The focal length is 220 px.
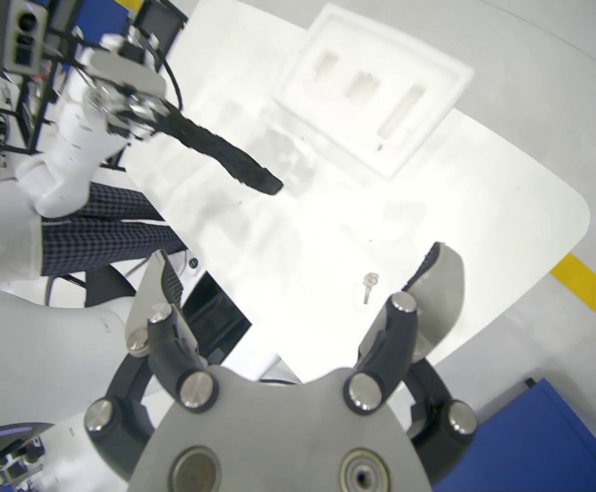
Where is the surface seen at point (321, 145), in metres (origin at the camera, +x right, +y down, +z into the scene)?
(0.067, -0.195, 0.467)

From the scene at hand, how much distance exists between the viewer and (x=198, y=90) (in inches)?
23.49

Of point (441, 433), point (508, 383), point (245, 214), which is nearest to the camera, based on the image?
point (441, 433)

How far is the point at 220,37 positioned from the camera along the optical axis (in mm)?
555

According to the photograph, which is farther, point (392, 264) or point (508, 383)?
point (508, 383)

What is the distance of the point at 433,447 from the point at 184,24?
135.7cm

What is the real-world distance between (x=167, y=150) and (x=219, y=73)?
10.35 inches

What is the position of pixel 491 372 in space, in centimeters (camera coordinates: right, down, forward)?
(79.5, 52.8, 80.9)

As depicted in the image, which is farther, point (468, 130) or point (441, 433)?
point (468, 130)

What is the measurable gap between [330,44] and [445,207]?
0.372 metres

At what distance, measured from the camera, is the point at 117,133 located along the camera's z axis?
0.746 ft

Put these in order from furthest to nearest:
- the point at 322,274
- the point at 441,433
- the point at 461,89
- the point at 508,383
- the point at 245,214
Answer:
1. the point at 508,383
2. the point at 245,214
3. the point at 322,274
4. the point at 461,89
5. the point at 441,433

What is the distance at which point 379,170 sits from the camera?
393 millimetres

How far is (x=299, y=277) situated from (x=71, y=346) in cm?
44.2

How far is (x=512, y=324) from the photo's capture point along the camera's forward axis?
0.783 meters

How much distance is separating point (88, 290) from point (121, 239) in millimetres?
516

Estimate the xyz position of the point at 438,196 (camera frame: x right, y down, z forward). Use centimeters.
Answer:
(26.4, -7.3, 38.5)

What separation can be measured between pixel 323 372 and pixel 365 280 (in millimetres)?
230

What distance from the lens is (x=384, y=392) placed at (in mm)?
62

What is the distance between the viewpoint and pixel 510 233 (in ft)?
1.122

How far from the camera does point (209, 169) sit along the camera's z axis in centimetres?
59.6

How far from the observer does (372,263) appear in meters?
0.439

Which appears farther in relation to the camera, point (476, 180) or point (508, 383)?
point (508, 383)
